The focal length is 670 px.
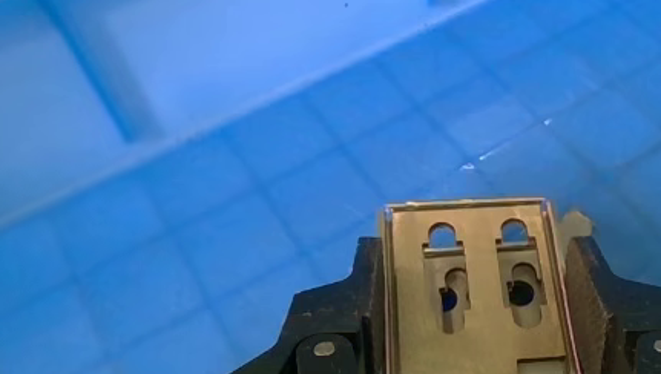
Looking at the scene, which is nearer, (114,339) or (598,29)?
(114,339)

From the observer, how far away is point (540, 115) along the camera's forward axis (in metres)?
0.256

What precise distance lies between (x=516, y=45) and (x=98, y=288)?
19.1 centimetres

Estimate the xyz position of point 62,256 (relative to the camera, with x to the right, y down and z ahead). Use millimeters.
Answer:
(-94, 26, 253)

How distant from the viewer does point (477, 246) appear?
0.164m

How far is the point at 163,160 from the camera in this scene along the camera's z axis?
0.894 feet

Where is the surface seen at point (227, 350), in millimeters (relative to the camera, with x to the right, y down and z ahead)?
(-32, 52, 216)

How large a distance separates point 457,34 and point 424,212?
0.144m

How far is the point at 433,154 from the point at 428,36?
0.225 ft

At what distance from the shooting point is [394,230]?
17.0cm

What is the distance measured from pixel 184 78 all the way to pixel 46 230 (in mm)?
75

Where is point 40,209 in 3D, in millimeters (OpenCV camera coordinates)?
(-106, 9, 267)

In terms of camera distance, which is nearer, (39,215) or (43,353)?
(43,353)

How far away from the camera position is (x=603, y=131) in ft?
0.809

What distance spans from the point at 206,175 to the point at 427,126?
0.285 ft

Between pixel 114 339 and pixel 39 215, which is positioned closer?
pixel 114 339

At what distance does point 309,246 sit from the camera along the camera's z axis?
23.6 centimetres

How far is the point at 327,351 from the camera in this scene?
117 millimetres

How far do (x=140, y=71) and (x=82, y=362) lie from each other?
0.328 feet

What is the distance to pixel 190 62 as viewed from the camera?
0.831ft

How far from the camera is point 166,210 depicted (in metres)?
0.258
